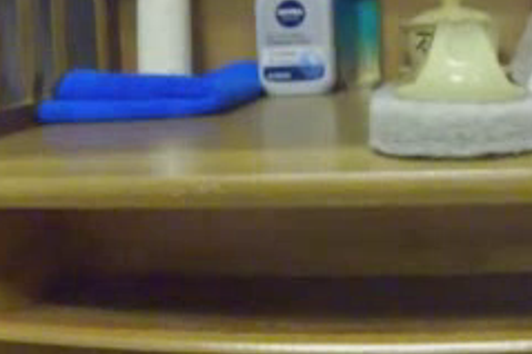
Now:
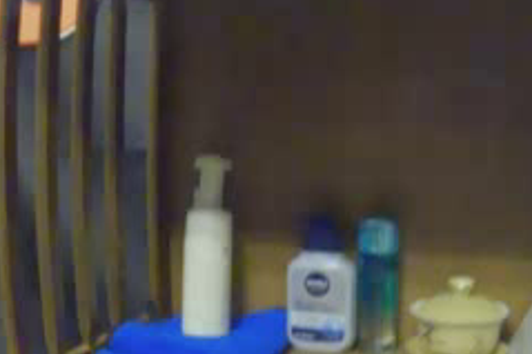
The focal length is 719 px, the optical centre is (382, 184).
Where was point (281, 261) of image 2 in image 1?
[247, 2]
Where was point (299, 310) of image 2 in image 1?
[271, 47]
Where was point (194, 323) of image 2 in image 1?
[152, 64]
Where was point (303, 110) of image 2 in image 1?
out of view
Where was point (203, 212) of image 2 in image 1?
out of view
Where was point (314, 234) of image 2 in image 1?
out of view
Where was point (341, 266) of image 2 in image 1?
out of view
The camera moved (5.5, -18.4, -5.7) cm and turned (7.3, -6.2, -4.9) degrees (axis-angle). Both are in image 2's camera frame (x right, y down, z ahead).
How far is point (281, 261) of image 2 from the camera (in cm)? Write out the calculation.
Same point in image 1: (247, 2)
Lens distortion: too large to triangulate
Depth ≈ 68.5 cm
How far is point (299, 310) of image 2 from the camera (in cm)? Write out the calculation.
Same point in image 1: (271, 47)
Lens distortion: too large to triangulate
Depth ≈ 63.7 cm
